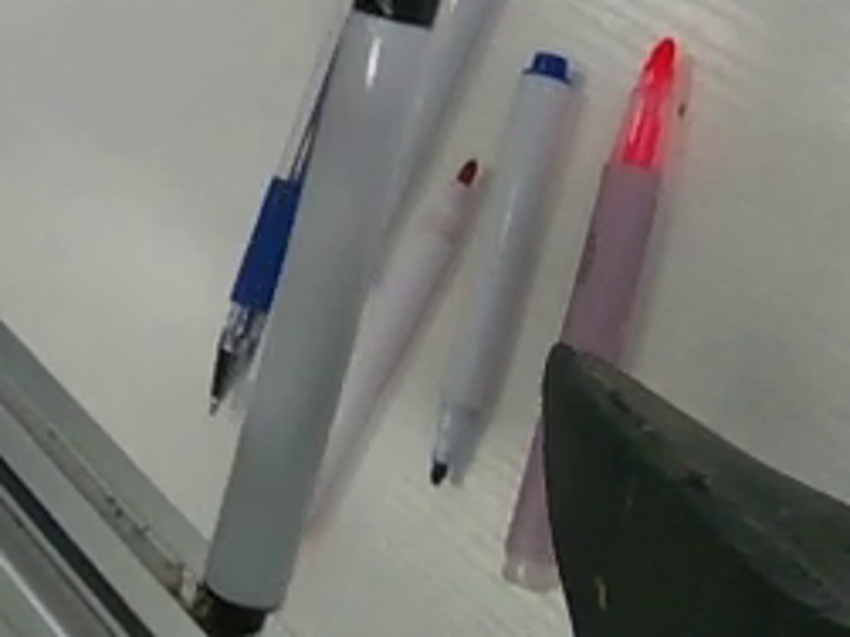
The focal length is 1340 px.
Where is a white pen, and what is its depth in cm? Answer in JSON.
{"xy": [506, 249], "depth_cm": 26.4}
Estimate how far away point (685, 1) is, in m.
0.254
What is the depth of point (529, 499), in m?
0.253
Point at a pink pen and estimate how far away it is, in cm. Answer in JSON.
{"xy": [618, 238], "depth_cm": 25.0}
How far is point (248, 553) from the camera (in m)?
0.161
